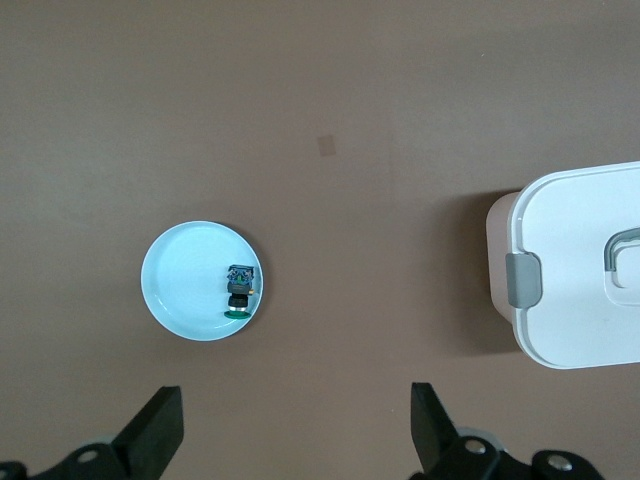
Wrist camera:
1. Ignoring left-right and up-down, how far ahead of the fingers along the tool axis is the box at (x=575, y=271)? Use a full sentence.
The forward offset of the box at (x=575, y=271) from the gripper's fingertips along the tool axis is 282 mm.
2. For the gripper to line up with the box at (x=575, y=271), what vertical move in the tool frame is needed? Use a full sentence.
The vertical component of the box at (x=575, y=271)'s offset from the gripper axis, in the wrist image, is 6 mm up.
3. What left-right shift would put the TCP in line with the box at (x=575, y=271)? Use a full sentence.
The horizontal offset in the image from the tool tip to the box at (x=575, y=271) is 301 mm to the right.
